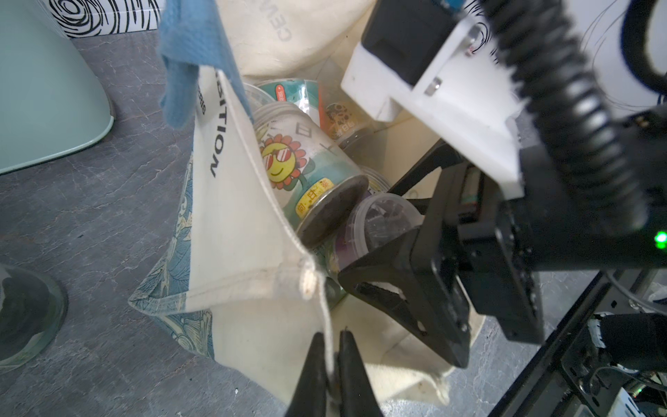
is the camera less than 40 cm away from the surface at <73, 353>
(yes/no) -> Yes
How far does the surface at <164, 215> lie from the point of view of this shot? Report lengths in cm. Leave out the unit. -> 28.3
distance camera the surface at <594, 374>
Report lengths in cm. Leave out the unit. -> 30.0
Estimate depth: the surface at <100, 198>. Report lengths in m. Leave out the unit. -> 0.276
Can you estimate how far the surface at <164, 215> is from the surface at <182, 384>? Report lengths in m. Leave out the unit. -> 0.173
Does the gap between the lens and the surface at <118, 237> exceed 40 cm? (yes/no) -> No
